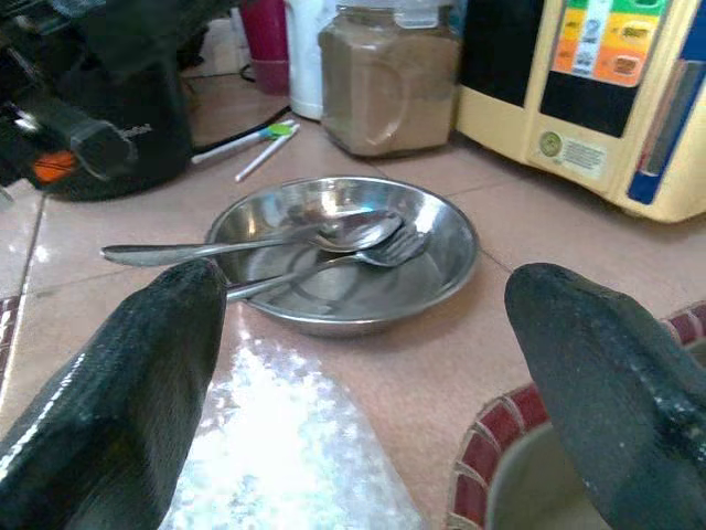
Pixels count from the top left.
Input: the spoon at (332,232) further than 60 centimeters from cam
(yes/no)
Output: no
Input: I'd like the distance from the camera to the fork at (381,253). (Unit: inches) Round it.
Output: 12 inches
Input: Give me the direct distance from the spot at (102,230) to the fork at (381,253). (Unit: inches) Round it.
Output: 9 inches
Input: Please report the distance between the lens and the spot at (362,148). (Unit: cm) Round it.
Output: 43 centimeters
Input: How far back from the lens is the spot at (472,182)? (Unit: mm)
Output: 400 millimeters
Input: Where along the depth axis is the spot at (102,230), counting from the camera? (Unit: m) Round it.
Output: 0.35 meters
